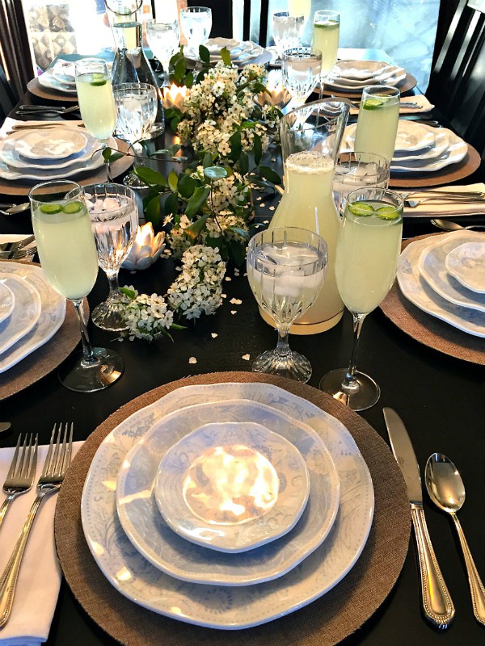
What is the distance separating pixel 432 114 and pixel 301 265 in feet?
3.37

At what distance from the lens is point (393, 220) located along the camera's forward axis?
0.62m

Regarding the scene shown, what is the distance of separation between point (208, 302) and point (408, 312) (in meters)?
0.28

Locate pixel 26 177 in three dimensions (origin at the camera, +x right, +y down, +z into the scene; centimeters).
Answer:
(-43, -29, 111)

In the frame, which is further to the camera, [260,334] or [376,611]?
[260,334]

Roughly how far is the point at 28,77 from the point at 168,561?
228cm

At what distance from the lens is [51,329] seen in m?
0.75

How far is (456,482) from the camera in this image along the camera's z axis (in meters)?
0.57

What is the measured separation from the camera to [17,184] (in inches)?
43.8

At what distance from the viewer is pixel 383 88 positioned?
3.22ft

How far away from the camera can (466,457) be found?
0.60m

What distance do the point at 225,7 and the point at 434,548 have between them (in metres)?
2.17

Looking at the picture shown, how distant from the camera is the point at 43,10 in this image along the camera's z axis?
3.88 meters

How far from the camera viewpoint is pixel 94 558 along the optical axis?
47cm

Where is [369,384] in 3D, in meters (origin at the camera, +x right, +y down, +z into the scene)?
(0.16, 0.08, 0.69)

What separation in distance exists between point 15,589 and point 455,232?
0.79 m

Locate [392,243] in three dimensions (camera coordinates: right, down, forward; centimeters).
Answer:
(17, -9, 62)

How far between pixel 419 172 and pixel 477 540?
826mm

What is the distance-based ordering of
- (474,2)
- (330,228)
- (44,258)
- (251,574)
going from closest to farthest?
(251,574)
(44,258)
(330,228)
(474,2)

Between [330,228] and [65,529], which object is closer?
[65,529]

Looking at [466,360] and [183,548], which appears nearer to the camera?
[183,548]

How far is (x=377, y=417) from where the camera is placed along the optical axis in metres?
0.65

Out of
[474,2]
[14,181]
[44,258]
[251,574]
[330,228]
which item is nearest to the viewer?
[251,574]
